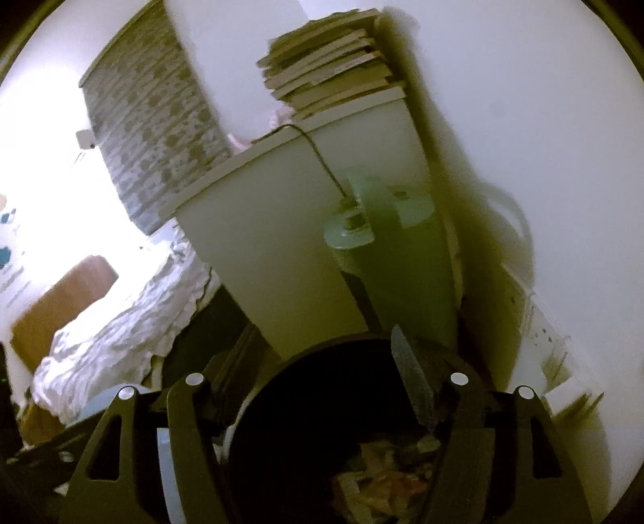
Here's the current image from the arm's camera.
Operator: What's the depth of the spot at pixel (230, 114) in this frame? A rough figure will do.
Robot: 139 cm
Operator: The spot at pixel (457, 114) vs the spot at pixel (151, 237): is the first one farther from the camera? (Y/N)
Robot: N
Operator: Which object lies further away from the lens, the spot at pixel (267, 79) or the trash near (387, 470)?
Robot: the spot at pixel (267, 79)
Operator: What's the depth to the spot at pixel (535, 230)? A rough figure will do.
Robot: 21 cm
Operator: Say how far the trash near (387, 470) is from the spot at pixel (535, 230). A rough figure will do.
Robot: 42 cm
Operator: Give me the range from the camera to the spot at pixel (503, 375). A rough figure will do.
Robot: 39 cm
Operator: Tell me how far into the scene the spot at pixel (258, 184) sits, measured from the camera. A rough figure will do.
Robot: 47 cm
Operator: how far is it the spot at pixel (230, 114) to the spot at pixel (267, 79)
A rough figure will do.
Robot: 131 cm
